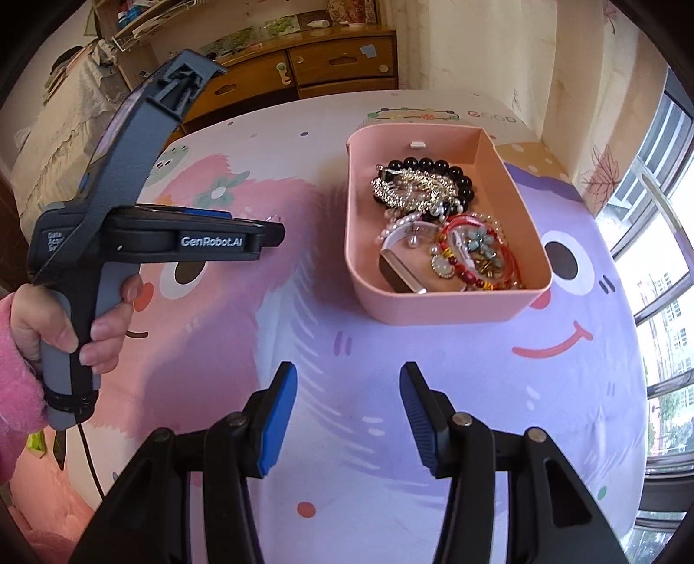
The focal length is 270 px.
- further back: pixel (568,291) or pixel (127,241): Pixel (568,291).
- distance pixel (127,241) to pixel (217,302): 13.0 cm.
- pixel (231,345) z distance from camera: 18.5 cm.
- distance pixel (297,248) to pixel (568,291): 23.4 cm.
